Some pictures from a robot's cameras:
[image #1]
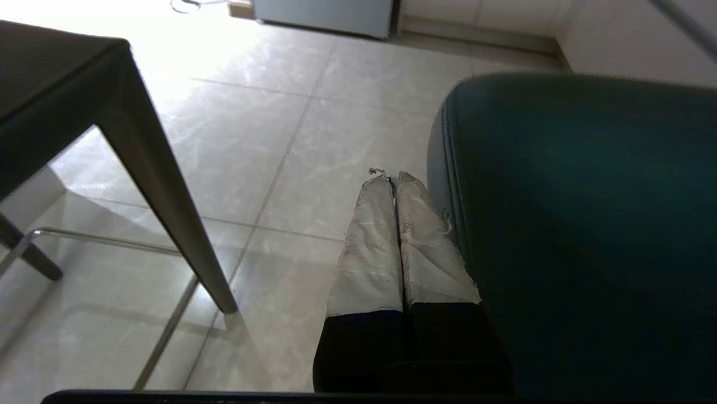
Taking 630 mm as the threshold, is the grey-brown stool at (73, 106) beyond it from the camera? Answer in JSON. {"estimate": false}
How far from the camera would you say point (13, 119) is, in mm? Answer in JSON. {"estimate_mm": 245}
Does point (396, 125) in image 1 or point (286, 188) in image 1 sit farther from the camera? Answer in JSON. {"estimate": "point (396, 125) in image 1"}
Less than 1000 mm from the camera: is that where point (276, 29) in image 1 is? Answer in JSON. {"estimate": false}
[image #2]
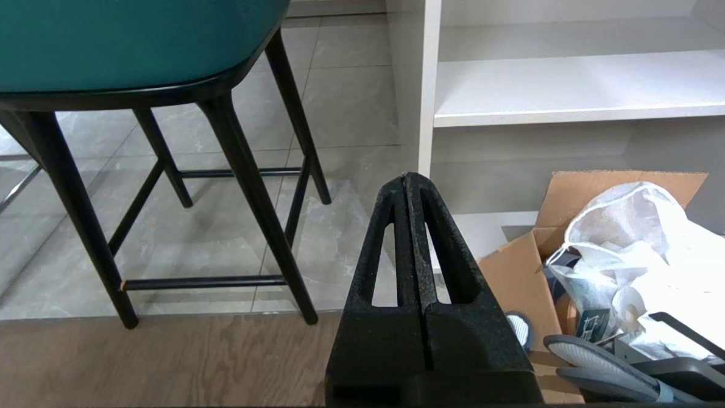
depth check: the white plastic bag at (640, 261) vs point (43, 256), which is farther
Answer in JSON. {"estimate": "point (43, 256)"}
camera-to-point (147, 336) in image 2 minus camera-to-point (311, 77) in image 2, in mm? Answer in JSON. {"estimate_mm": -788}
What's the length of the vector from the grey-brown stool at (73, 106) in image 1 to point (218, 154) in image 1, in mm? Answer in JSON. {"estimate_mm": 768}
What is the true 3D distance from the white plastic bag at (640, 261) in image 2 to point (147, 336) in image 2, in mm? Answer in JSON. {"estimate_mm": 906}
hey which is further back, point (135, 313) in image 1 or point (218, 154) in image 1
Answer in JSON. {"estimate": "point (218, 154) in image 1"}
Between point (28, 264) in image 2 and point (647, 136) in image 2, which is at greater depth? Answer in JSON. {"estimate": "point (28, 264) in image 2"}
